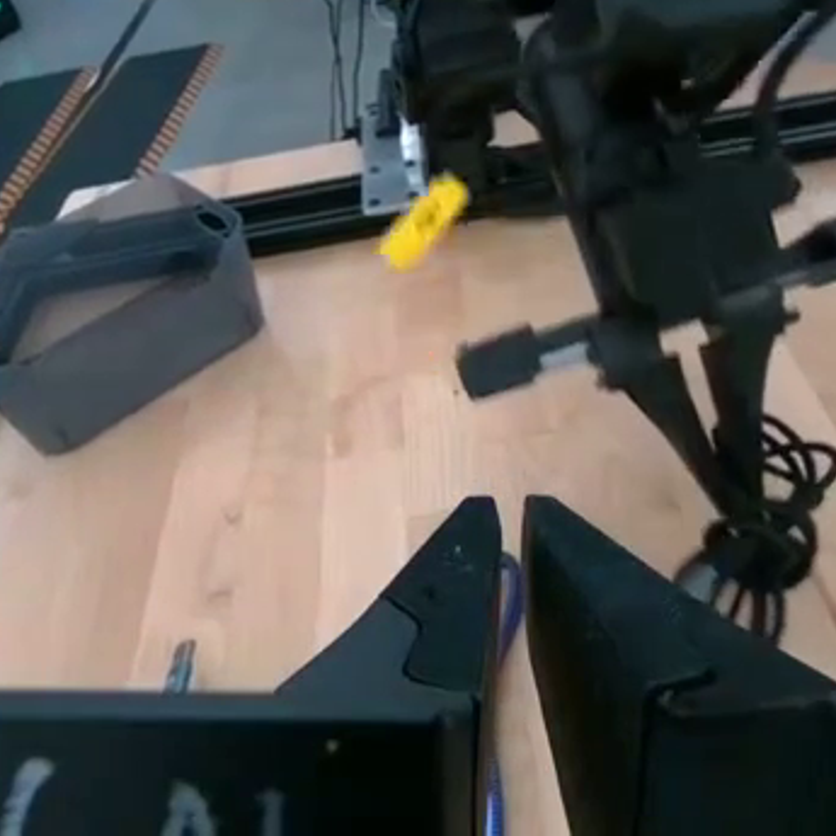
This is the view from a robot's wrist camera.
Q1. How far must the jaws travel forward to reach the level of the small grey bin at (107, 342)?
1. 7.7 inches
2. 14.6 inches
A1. 2

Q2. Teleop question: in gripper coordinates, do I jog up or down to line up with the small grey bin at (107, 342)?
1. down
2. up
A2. 1

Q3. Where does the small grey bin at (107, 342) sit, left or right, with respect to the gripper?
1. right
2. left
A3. 2

